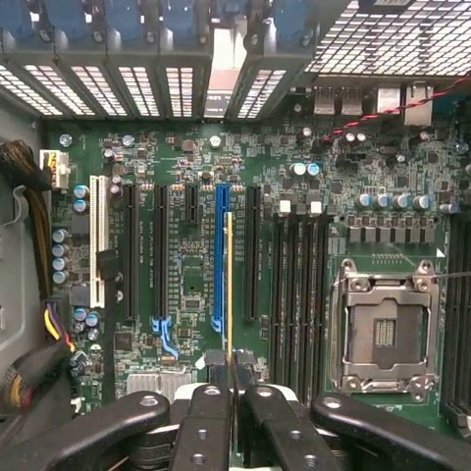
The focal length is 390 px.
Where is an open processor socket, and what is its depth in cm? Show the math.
Position in the image: (383, 329)
Endpoints: (381, 391), (385, 273)
Span in the image = sqrt((385 - 381)^2 + (391 - 273)^2) = 118 px
Physical span: about 8.4 cm
Depth = focal length * physical span / span in the image = 390 * 8.4 / 118 = 27.8 cm
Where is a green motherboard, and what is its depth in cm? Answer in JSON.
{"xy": [181, 286], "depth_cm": 26.7}
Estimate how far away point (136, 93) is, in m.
0.202
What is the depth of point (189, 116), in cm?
24.6
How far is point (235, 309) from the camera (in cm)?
26.8
